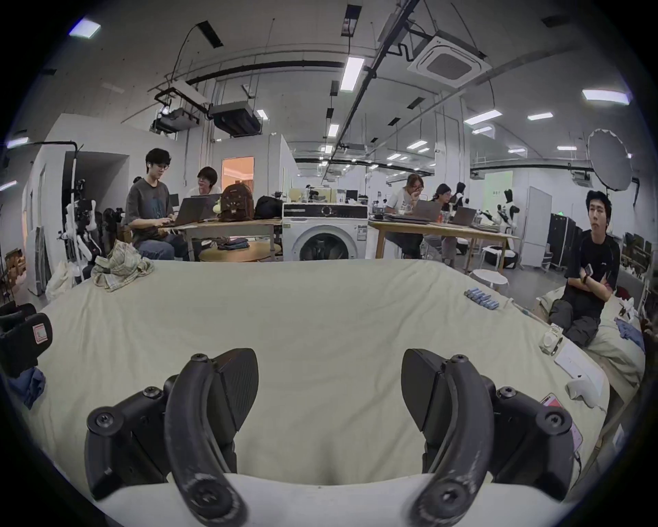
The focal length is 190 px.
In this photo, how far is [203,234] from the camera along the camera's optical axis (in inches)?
50.33

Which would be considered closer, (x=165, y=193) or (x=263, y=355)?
(x=263, y=355)

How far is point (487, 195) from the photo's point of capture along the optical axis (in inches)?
146.42

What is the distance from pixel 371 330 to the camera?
1.386 feet

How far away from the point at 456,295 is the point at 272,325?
0.608m

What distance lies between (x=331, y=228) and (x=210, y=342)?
1.062 metres

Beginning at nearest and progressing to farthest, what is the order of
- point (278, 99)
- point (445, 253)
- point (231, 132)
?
point (445, 253)
point (231, 132)
point (278, 99)

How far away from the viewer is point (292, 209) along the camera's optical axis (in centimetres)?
123.6

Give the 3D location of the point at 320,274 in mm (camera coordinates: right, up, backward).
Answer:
(-34, -43, -764)

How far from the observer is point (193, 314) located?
430 millimetres

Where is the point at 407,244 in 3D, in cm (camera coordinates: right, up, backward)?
(88.4, 21.4, -207.8)

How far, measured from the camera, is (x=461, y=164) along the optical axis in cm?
485.7

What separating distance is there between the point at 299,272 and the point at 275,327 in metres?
0.375

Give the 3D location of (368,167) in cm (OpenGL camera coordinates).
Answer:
(160.6, 393.1, -723.1)

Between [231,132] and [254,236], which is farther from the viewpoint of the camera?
[231,132]

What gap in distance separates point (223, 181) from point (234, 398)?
6.744 metres

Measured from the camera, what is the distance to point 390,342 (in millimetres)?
381

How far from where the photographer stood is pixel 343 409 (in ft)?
0.765

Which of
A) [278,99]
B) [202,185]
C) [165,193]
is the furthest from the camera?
[278,99]

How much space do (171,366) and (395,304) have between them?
22.31 inches

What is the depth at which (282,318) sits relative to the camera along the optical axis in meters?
0.459

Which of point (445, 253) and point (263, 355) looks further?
point (445, 253)

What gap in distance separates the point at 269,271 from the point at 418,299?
582mm
